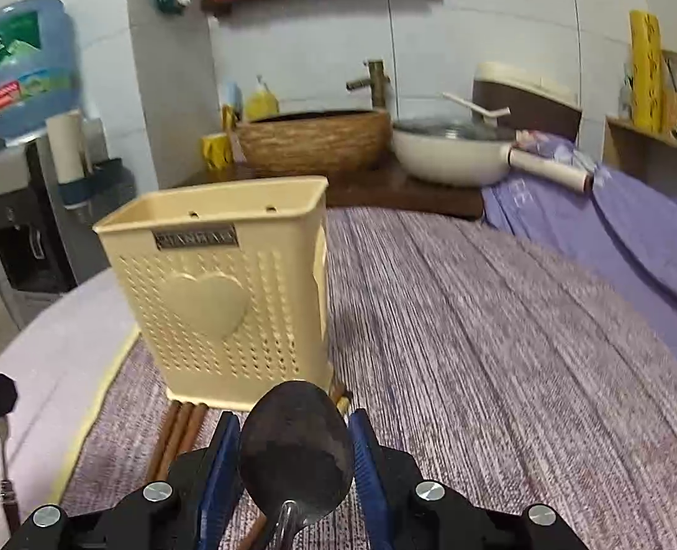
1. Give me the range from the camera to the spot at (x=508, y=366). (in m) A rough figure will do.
0.30 metres
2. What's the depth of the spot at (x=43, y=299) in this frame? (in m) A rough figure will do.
0.83 metres
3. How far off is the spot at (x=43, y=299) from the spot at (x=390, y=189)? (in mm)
947 millimetres
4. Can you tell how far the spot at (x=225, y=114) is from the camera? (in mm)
1134 millimetres
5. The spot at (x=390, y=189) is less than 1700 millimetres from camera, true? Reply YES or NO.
YES
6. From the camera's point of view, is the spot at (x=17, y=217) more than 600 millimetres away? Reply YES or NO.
YES
